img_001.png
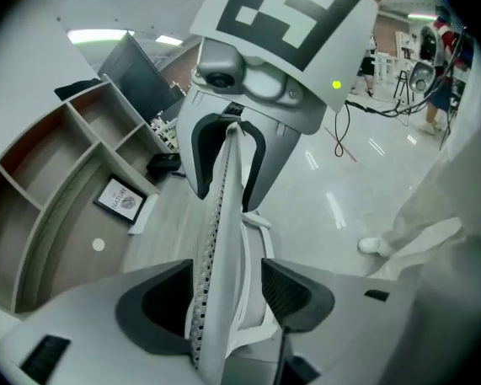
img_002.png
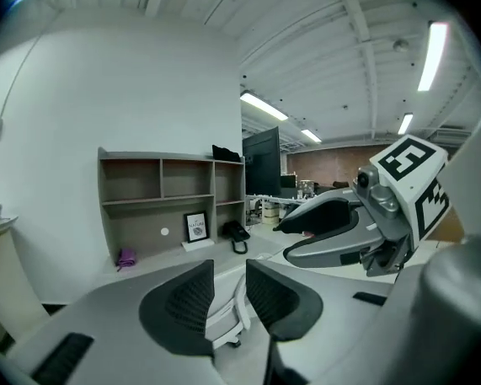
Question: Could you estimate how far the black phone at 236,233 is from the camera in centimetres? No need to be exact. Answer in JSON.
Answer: {"value_cm": 88}

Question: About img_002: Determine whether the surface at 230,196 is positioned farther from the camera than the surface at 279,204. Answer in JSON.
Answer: {"value": false}

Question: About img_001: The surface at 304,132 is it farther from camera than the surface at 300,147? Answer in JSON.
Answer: {"value": false}

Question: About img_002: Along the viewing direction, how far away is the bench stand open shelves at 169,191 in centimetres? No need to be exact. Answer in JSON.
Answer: {"value_cm": 70}

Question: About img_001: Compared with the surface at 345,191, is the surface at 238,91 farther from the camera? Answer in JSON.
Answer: {"value": false}

